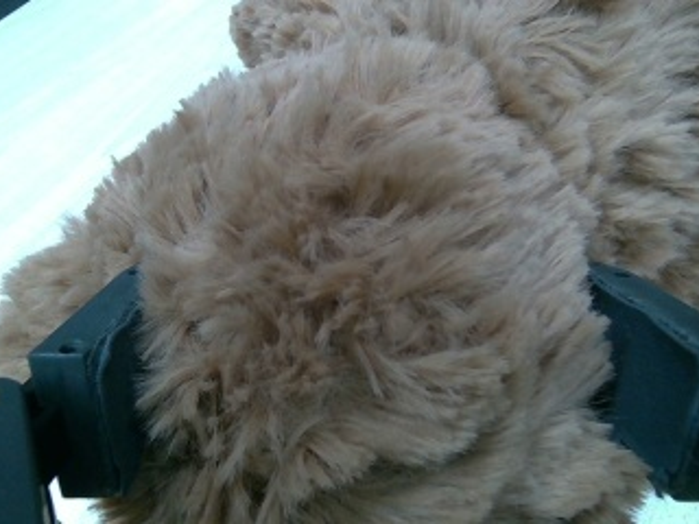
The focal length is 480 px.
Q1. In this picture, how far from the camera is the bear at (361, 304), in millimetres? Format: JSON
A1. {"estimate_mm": 65}

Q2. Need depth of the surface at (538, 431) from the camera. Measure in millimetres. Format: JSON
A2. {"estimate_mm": 71}

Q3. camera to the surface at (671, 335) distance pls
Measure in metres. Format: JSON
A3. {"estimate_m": 0.065}

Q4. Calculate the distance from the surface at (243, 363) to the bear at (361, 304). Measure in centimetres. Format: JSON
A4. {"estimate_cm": 1.8}

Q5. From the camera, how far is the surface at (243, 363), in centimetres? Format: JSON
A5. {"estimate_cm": 6.4}

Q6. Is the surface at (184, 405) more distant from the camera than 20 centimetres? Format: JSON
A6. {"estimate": false}

